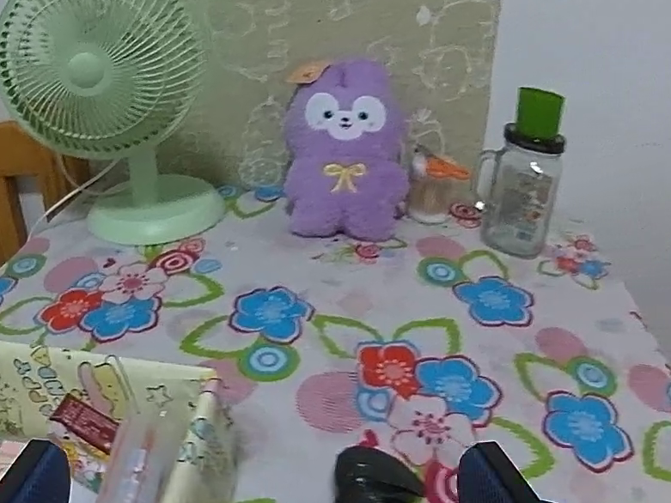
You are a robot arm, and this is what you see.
### Between saying the green desk fan is on the photo's right and saying it is on the photo's left, which is accurate, the second or the first?
the second

### If the green desk fan were pushed sideways toward the image's nearest edge, would it go right or left?
left

